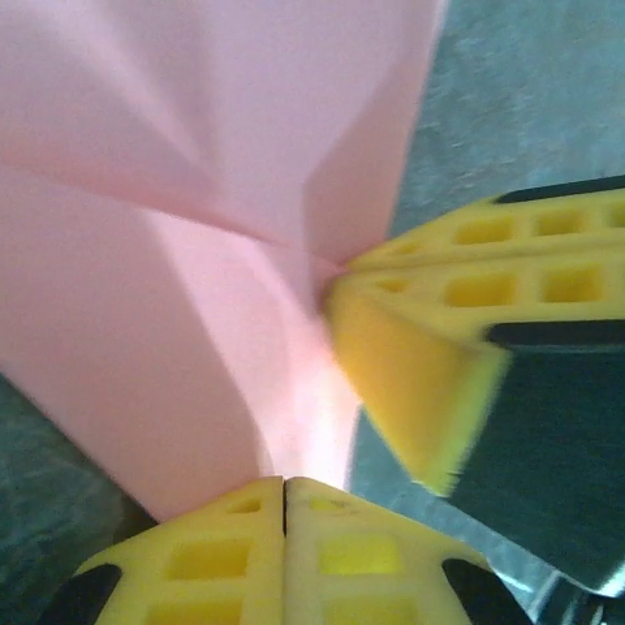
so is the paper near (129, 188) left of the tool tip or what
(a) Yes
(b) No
(a)
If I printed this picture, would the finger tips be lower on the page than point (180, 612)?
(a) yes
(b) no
(b)
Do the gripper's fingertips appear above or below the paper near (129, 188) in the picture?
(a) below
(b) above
(a)
